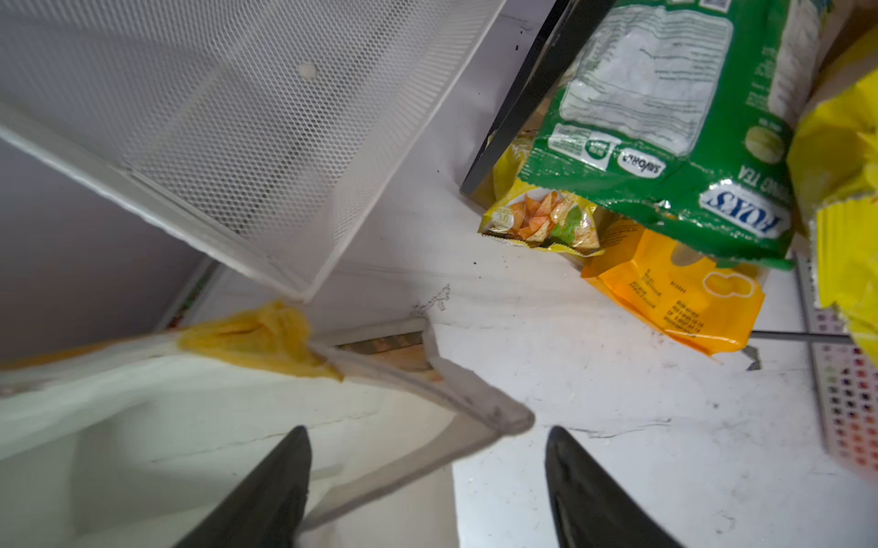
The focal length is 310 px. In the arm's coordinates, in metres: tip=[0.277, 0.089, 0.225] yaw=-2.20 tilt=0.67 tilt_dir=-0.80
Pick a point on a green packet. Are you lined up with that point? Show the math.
Green packet: at (666, 134)
Where the gripper would land if lowered straight down: (400, 370)
Offset right in the image ≈ 0.102 m
Offset up in the image ≈ 0.109 m
Image right, in the arm's axes = (cos(yaw), sin(yaw)) = (cos(-2.20), sin(-2.20)) = (-0.589, -0.808)
Image up, in the arm's axes = (-sin(yaw), cos(yaw)) = (0.808, -0.589)
Move = offset right × image right + offset up × image up = 0.102 × (-0.589, -0.808) + 0.109 × (0.808, -0.589) = (0.028, -0.147) m
Goal = tip + move = (0.277, 0.089) + (0.028, -0.147) = (0.305, -0.058) m
Length of the move = √(0.028² + (-0.147)²) = 0.150 m
Lined up (within 0.02 m)? 0.150 ≥ 0.02, so no
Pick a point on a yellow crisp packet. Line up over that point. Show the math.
Yellow crisp packet: at (696, 301)
Where the gripper would land if lowered straight down: (400, 370)
Offset right in the image ≈ 0.263 m
Offset up in the image ≈ 0.057 m
Image right, in the arm's axes = (cos(yaw), sin(yaw)) = (cos(-2.20), sin(-2.20)) = (-0.589, -0.808)
Image up, in the arm's axes = (-sin(yaw), cos(yaw)) = (0.808, -0.589)
Move = offset right × image right + offset up × image up = 0.263 × (-0.589, -0.808) + 0.057 × (0.808, -0.589) = (-0.109, -0.246) m
Goal = tip + move = (0.277, 0.089) + (-0.109, -0.246) = (0.168, -0.157) m
Length of the move = √((-0.109)² + (-0.246)²) = 0.269 m
Lined up already (within 0.02 m)? 0.269 ≥ 0.02, so no
